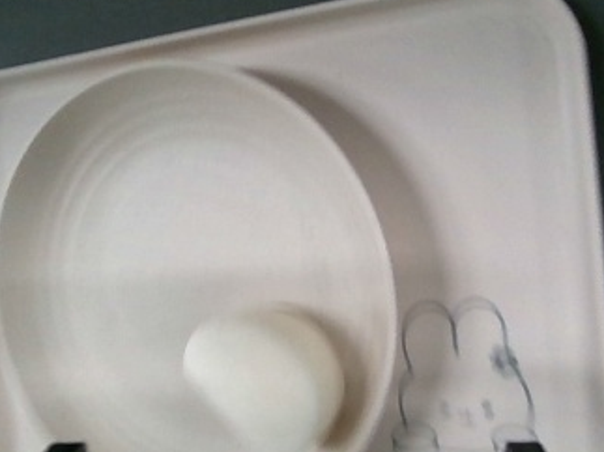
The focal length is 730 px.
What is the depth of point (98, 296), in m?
0.341
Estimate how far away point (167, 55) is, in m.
0.321
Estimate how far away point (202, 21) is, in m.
0.313
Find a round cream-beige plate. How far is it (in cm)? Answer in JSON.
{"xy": [159, 230], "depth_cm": 32.6}
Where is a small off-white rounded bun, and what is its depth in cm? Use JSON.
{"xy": [266, 383], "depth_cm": 27.6}
